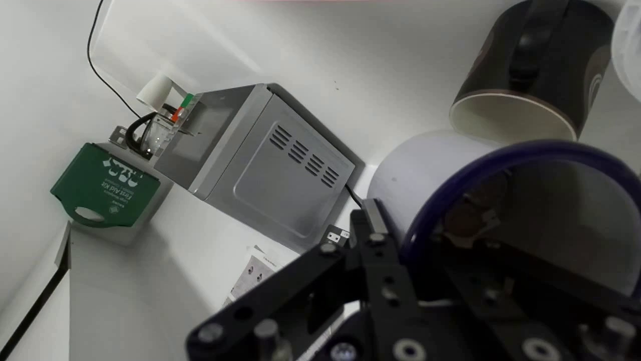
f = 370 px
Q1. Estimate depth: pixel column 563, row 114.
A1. Somewhere near 9.1 inches.

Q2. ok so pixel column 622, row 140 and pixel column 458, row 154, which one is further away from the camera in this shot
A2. I think pixel column 622, row 140.

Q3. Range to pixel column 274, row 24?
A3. The depth is 18.6 inches.

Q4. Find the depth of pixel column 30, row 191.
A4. Depth: 45.2 inches.

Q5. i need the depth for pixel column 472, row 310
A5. Around 3.4 inches.

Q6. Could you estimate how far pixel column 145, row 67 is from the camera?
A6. Pixel column 145, row 67 sits about 37.0 inches away.

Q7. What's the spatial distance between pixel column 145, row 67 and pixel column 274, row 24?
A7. Close to 24.2 inches.

